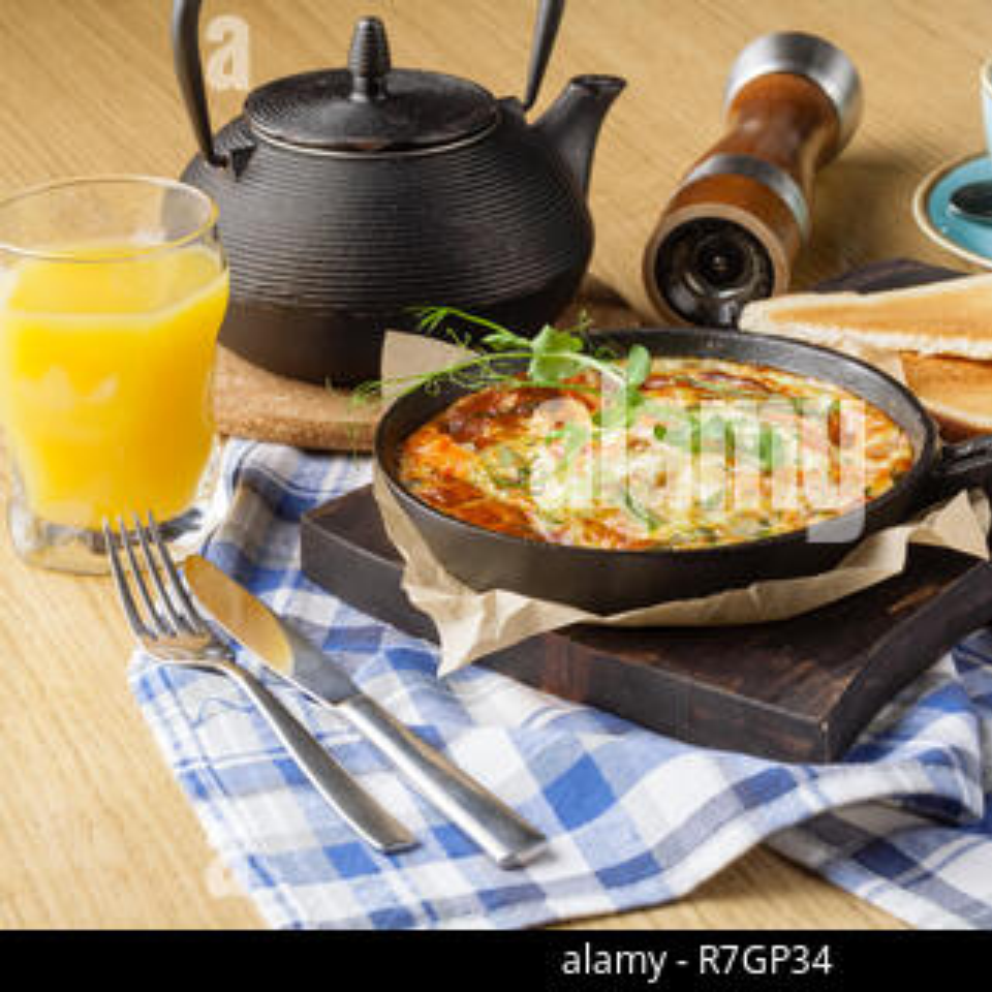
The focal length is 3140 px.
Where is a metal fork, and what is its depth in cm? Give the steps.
Position in the image: (206, 652)
Endpoints: (103, 522), (398, 850)
Size in pixels = √((398 - 103)² + (850 - 522)²) = 441 px
Actual size ≈ 14.1 cm
Depth = focal length · actual size / size in pixels = 3140 · 14.1 / 441 = 100.4 cm
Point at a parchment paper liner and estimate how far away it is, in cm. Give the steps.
Position in the image: (720, 609)
Endpoints: (392, 540), (987, 553)
Size in pixels = √((987 - 392)² + (553 - 540)²) = 595 px
Actual size ≈ 18.6 cm
Depth = focal length · actual size / size in pixels = 3140 · 18.6 / 595 = 98.2 cm
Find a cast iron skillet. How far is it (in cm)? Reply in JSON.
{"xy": [785, 547], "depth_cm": 96.2}
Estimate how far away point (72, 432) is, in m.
1.047
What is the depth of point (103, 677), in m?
1.003
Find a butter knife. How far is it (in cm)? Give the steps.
Position in the image: (364, 717)
Endpoints: (184, 562), (531, 857)
Size in pixels = √((531 - 184)² + (857 - 562)²) = 455 px
Actual size ≈ 13.7 cm
Depth = focal length · actual size / size in pixels = 3140 · 13.7 / 455 = 94.5 cm
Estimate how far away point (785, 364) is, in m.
1.088
